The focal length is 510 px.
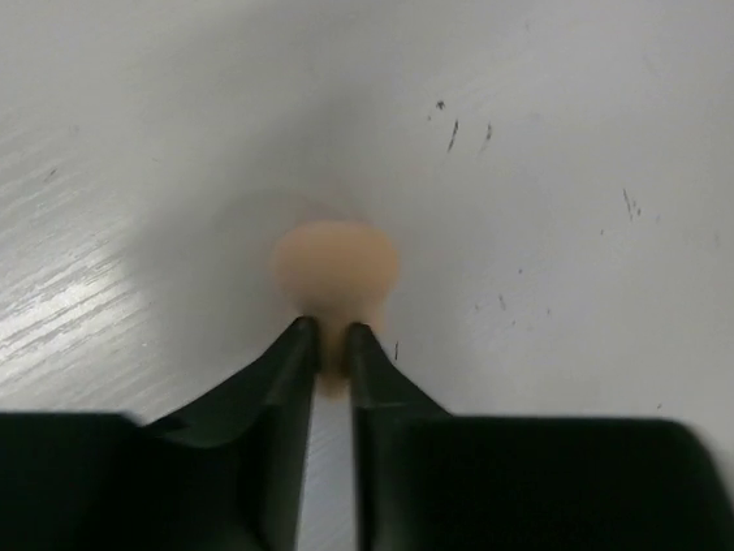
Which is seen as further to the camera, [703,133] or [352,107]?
[703,133]

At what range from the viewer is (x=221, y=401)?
0.282 feet

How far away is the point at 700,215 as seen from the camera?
22.4cm

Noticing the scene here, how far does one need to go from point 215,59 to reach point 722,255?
0.23 meters

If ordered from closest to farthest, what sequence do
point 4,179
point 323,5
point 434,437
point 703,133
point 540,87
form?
point 434,437 → point 4,179 → point 323,5 → point 540,87 → point 703,133

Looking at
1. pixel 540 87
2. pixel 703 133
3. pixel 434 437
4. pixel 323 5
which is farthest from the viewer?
pixel 703 133

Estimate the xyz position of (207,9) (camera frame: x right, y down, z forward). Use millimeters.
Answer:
(-47, -78, 148)

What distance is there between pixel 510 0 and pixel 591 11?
0.115ft

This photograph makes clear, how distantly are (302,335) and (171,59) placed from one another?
9.0 centimetres

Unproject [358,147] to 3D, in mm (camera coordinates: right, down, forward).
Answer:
(-3, -42, 169)

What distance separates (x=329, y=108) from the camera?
0.538ft

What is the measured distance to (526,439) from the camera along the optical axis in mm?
33

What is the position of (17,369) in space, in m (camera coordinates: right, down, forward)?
(-0.102, 0.027, 0.144)

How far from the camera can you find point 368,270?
14.7 cm

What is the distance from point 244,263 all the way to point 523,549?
0.14 meters

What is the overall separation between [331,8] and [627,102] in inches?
4.83

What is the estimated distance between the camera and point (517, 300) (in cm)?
19.8

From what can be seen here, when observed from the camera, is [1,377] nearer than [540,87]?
Yes

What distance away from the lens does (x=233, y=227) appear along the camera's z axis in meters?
0.16

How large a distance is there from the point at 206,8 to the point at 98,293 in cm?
9.0

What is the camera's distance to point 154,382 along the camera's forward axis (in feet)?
0.52

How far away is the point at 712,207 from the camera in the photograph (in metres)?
0.23
